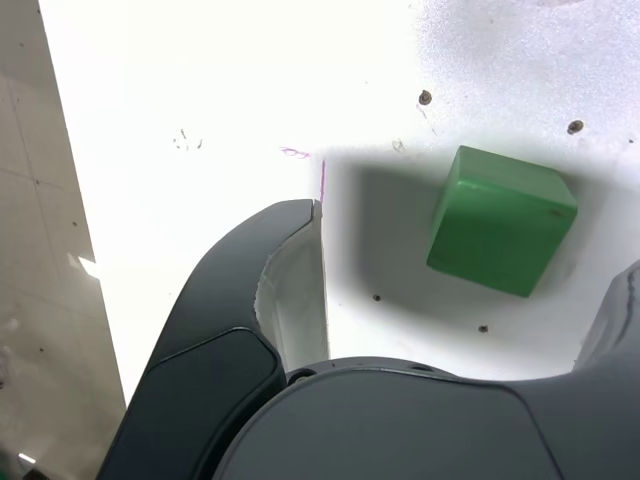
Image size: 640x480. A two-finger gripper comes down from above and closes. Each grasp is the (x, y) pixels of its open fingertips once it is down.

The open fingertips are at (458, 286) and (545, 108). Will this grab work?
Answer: Yes

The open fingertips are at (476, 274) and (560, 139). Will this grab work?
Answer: Yes

